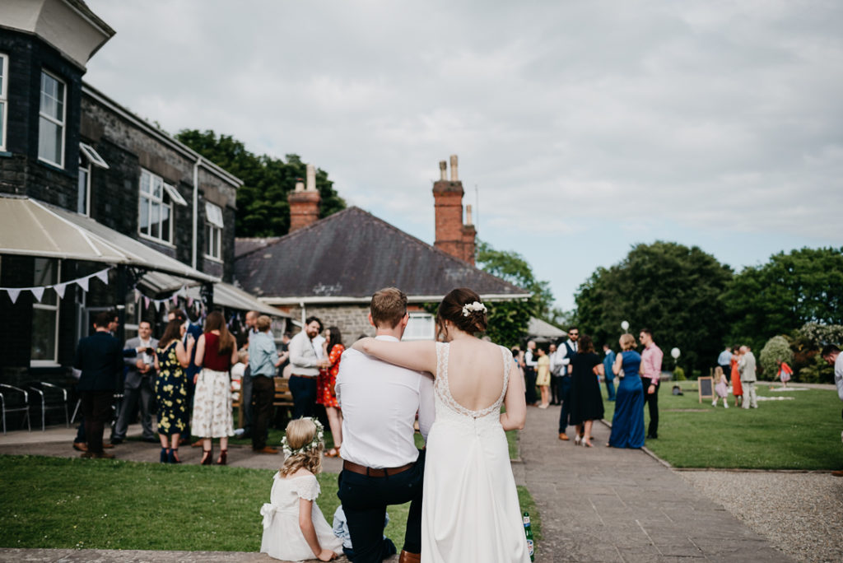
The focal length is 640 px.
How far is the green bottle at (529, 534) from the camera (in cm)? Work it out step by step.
Edges: (525, 511), (533, 560)
True size ≈ 27.9 cm
Size in the image = √((533 - 525)² + (560 - 511)²) = 50 px
Distance = focal length × true size / size in the image = 640 × 27.9 / 50 = 357.1 cm
